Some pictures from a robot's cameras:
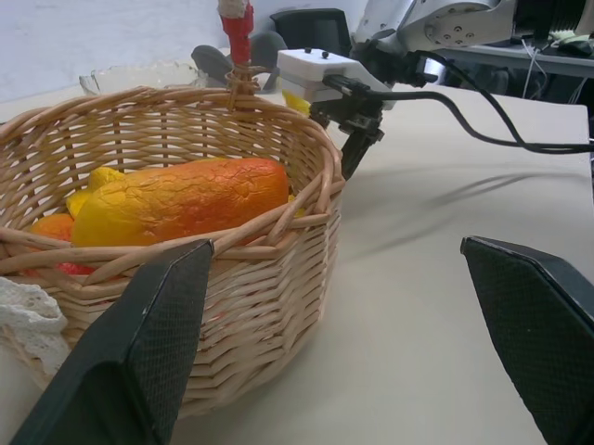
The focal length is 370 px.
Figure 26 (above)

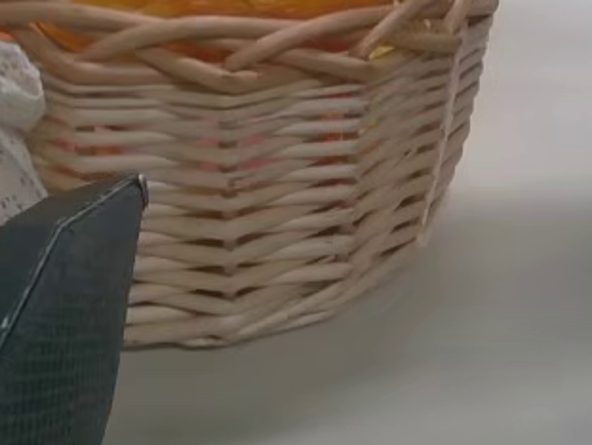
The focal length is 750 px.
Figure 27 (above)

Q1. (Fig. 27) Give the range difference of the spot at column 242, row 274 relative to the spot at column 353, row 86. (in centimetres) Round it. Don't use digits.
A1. three centimetres

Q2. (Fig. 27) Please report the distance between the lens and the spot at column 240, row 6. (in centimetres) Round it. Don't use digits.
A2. twenty-two centimetres

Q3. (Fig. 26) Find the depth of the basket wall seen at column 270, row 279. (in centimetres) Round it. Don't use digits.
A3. fifteen centimetres

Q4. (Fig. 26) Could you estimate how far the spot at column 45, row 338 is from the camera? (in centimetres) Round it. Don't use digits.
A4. twelve centimetres

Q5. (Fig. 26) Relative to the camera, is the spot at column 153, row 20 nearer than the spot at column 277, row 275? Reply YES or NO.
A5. NO

